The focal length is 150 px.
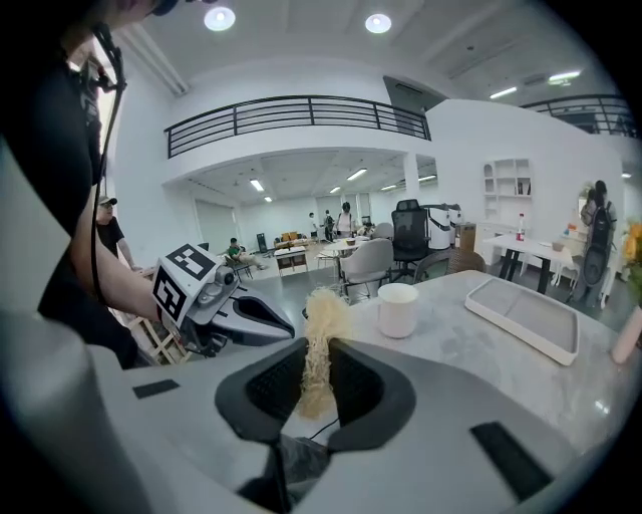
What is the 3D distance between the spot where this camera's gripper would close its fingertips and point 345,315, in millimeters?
29

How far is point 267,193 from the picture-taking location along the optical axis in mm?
4678

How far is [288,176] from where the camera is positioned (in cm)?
381.0

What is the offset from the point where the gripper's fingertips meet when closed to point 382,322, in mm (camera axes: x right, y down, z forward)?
(135, 71, 183)

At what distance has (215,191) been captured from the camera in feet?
12.756

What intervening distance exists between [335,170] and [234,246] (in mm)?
3519

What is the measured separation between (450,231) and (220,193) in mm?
6227

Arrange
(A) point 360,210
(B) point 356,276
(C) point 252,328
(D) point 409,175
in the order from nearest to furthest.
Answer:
(C) point 252,328, (B) point 356,276, (D) point 409,175, (A) point 360,210

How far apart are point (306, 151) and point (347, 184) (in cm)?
253.8

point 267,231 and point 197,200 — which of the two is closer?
point 197,200

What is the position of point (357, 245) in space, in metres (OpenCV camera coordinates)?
(0.364, -0.171, 1.460)

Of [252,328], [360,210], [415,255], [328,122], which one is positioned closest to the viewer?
[252,328]

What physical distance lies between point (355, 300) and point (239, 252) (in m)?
3.671

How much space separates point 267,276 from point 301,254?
0.964 metres

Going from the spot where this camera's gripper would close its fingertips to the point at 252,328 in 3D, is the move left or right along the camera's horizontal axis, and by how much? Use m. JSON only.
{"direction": "left", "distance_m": 0.074}

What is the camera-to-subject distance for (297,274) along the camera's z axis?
2915mm

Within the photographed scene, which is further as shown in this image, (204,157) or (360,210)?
(360,210)

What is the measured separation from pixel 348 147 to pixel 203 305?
3.221 meters

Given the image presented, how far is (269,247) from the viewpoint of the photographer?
532.1cm

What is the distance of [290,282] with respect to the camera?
2572 millimetres

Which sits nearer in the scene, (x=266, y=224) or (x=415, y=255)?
(x=415, y=255)

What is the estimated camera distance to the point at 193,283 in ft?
0.455

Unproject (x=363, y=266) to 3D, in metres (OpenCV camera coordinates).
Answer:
(0.326, 0.028, 1.123)

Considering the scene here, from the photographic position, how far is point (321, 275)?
8.726 ft

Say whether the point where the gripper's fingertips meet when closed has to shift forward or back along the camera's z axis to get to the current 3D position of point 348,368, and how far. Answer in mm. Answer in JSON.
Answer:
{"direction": "back", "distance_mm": 29}

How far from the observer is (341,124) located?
92.73 inches

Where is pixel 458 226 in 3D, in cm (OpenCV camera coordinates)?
(269.6, -71.3, 231.3)
